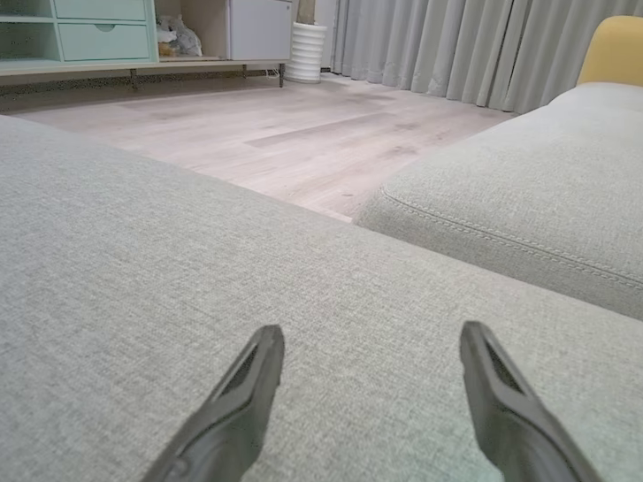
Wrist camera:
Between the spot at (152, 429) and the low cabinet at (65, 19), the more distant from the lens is the low cabinet at (65, 19).
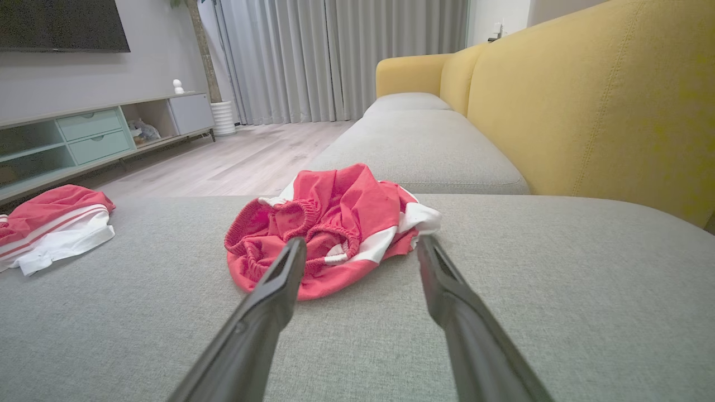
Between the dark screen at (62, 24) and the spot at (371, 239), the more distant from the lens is the dark screen at (62, 24).
